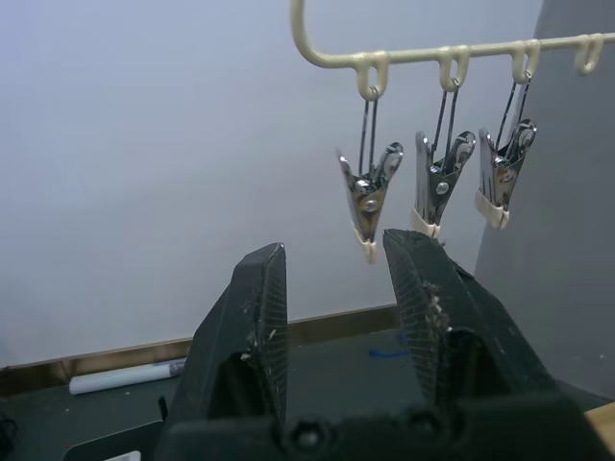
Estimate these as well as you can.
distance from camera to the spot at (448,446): 50 millimetres
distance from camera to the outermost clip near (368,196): 254 millimetres
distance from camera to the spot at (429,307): 70 millimetres
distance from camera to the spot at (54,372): 876 millimetres
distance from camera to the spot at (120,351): 897 millimetres
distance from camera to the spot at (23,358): 862 millimetres
